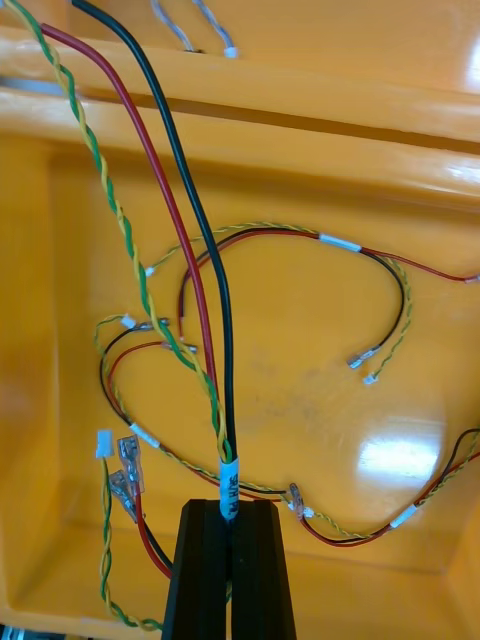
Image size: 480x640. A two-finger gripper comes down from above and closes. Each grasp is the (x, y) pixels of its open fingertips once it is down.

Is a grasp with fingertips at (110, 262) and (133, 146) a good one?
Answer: Yes

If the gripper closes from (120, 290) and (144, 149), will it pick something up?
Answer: Yes

